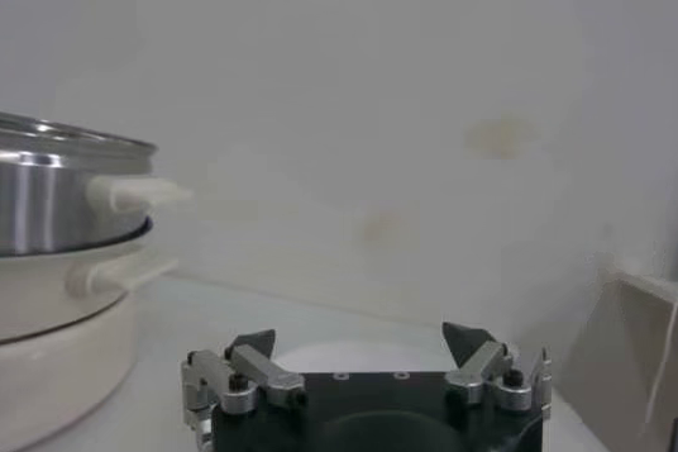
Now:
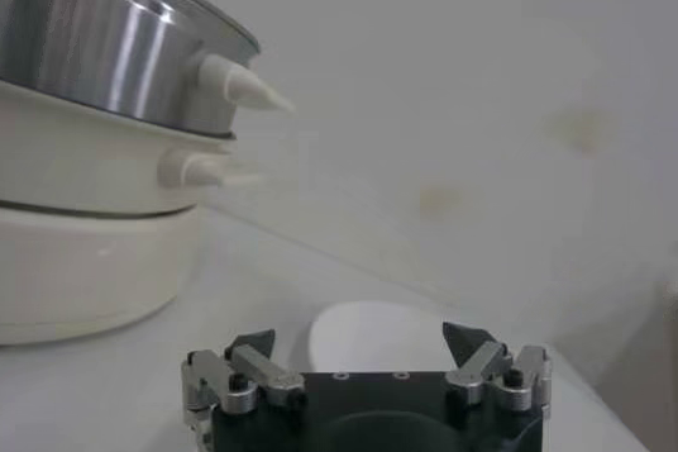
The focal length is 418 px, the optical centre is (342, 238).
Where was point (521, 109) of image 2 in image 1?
[438, 133]
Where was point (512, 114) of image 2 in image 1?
[431, 139]
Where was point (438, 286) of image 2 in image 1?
[395, 308]
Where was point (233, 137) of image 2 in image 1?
[147, 228]
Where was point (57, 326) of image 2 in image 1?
[4, 438]
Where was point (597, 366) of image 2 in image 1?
[559, 356]
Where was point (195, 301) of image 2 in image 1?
[147, 378]
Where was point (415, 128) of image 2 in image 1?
[345, 167]
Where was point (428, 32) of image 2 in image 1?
[339, 79]
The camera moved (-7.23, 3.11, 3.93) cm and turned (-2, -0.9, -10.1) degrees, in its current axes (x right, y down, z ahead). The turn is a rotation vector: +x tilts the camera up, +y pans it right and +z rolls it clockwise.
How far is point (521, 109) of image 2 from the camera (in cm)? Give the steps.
Match in image 1: (438, 133)
Lens distortion: small
Without the rotation = (438, 133) rotated by (2, 0.9, 10.1) degrees = (464, 136)
Disparity in x = 464 - 521 = -57 px
Pixels from centre = 464 - 342 = 122 px
Depth = (focal length * move right - pixels from centre * move ahead) / disparity = (418 * (-7.23) - 122 * 3.93) / (-57) = (-3022.14 - 479.46) / (-57) = -3501.6 / (-57) = 61.4 cm
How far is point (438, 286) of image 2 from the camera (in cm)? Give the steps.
Match in image 1: (395, 308)
Lens distortion: small
Without the rotation = (395, 308) rotated by (2, 0.9, 10.1) degrees = (390, 302)
Disparity in x = 390 - 438 = -48 px
Pixels from centre = 390 - 342 = 48 px
Depth = (focal length * move right - pixels from centre * move ahead) / disparity = (418 * (-7.23) - 48 * 3.93) / (-48) = (-3022.14 - 188.64) / (-48) = -3210.78 / (-48) = 66.9 cm
